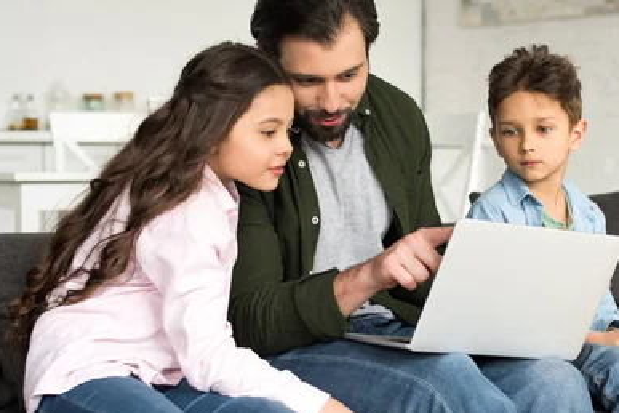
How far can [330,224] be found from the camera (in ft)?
7.12

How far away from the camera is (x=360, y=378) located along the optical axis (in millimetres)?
1950

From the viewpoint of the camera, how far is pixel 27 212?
3.16 meters

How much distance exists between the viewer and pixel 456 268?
1.74m

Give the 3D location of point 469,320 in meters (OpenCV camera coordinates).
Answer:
(0.24, 0.17, 1.85)

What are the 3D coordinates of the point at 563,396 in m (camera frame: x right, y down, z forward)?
(0.39, 0.29, 1.90)

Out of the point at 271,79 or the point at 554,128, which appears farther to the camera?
the point at 554,128

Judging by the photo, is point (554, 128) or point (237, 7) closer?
point (554, 128)

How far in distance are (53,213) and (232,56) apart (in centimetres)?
116

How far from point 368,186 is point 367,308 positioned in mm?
216

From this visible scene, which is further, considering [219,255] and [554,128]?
[554,128]

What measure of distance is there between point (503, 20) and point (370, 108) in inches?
150

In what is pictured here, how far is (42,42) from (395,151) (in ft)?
11.3

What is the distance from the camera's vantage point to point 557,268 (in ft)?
6.06

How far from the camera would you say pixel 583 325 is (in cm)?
199

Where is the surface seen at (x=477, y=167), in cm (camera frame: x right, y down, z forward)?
(58, -13, 425)

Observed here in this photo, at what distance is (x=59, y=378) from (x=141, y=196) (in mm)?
293

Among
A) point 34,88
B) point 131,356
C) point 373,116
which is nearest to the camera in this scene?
point 131,356

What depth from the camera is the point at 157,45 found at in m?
5.71

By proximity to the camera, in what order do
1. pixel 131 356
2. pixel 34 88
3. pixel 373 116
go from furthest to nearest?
pixel 34 88
pixel 373 116
pixel 131 356

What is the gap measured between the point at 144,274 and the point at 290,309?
236 mm

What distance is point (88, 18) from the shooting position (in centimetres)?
551

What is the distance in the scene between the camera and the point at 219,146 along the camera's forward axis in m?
1.96
